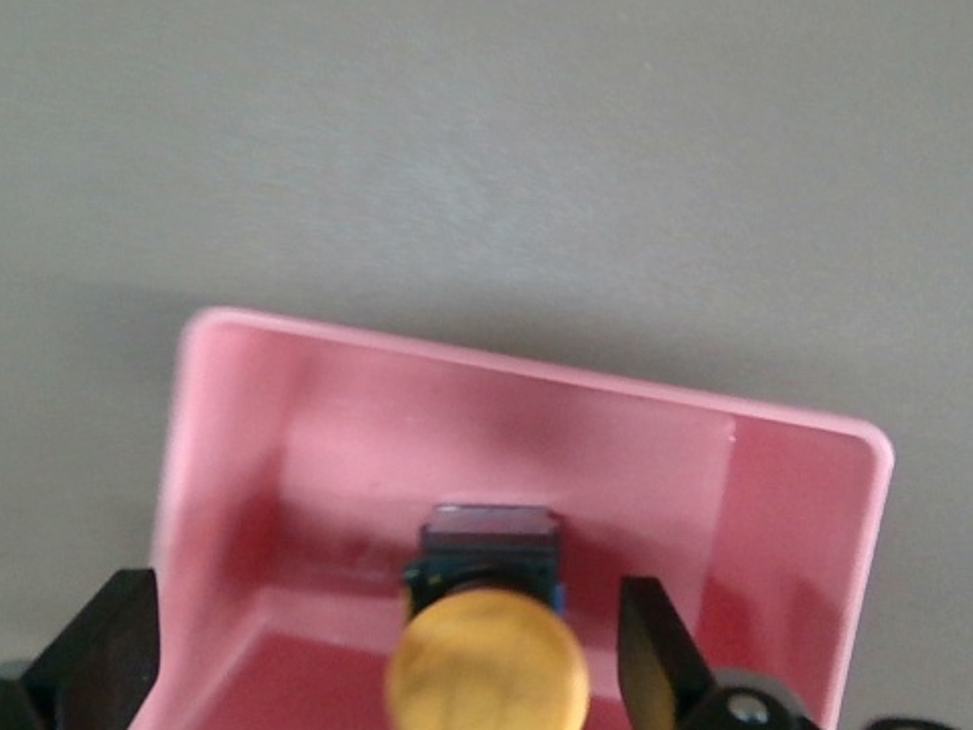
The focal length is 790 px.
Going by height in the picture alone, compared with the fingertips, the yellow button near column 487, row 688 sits lower.
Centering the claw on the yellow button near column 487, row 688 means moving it 1.8 cm right and 1.1 cm down.
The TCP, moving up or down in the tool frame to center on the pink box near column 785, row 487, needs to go 1.2 cm up.
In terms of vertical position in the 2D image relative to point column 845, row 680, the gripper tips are further up.
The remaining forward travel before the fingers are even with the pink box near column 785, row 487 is 3.1 cm.
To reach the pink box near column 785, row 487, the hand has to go right.
